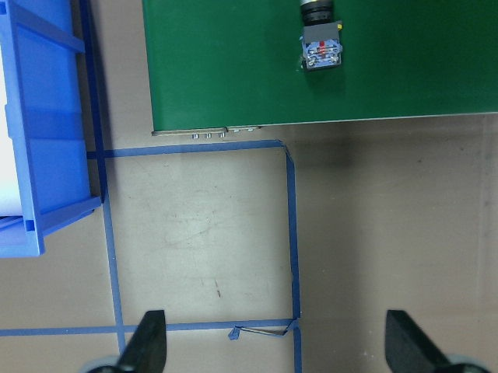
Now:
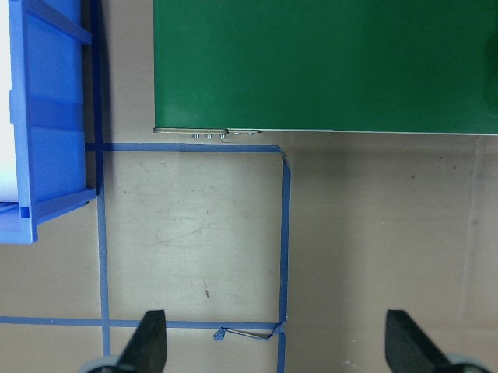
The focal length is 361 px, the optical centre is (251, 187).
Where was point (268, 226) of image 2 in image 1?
[276, 222]
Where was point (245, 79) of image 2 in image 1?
[241, 75]
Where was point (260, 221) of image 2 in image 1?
[267, 217]
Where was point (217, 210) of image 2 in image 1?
[223, 210]
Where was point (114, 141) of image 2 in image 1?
[115, 147]
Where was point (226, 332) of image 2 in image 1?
[241, 330]
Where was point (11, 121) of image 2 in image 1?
[9, 135]
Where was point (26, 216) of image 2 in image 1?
[32, 229]
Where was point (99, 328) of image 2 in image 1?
[114, 334]
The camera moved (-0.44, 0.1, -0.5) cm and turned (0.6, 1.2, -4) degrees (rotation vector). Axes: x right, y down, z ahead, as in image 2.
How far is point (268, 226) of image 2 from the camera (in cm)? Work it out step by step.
Match in image 1: (276, 222)
Lens distortion: small
With the camera's turn undone = (276, 222) rotated by (-0.6, -1.2, 4) degrees = (266, 227)
Parallax in x = 266 - 268 = -2 px, too small to triangulate
Estimated depth ≈ 46.9 cm
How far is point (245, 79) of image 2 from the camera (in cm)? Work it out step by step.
Match in image 1: (241, 75)
Lens distortion: small
With the camera's turn undone = (241, 75) rotated by (-0.6, -1.2, 4) degrees = (241, 78)
Parallax in x = 241 - 245 = -4 px, too small to triangulate
Estimated depth ≈ 37.8 cm
